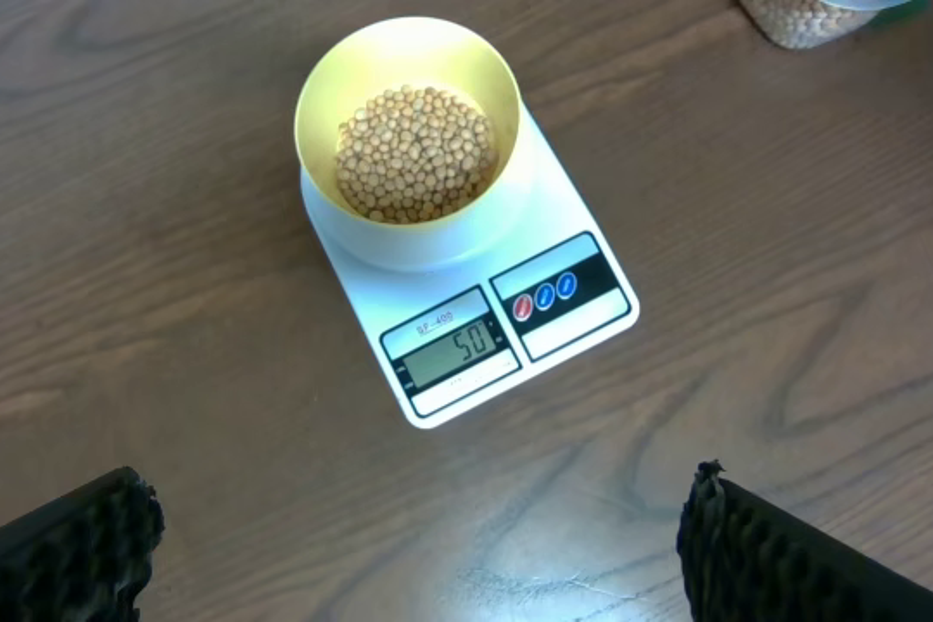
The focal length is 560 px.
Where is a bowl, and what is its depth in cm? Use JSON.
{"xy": [425, 52], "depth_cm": 31.5}
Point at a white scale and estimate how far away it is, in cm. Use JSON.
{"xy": [472, 325], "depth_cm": 32.9}
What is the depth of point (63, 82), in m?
0.411
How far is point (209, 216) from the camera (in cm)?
37.8
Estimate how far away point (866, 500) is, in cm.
30.8
